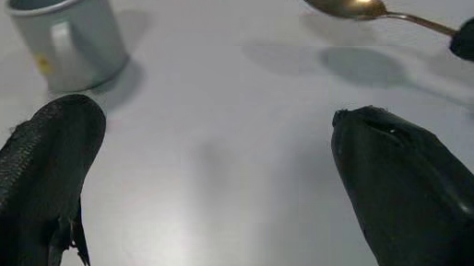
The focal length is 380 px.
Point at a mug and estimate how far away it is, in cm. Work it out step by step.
Position in the image: (66, 26)
Edges: (28, 49), (114, 12)
Apparent size = sqrt((114 - 28)^2 + (49 - 12)^2) = 94 px
Real size: about 7.4 cm
Distance = focal length * real size / apparent size = 380 * 7.4 / 94 = 29.9 cm
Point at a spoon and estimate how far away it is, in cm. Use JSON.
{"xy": [343, 1], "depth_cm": 25.7}
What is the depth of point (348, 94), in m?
0.253
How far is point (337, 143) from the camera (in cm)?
10.0
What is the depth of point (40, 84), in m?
0.336
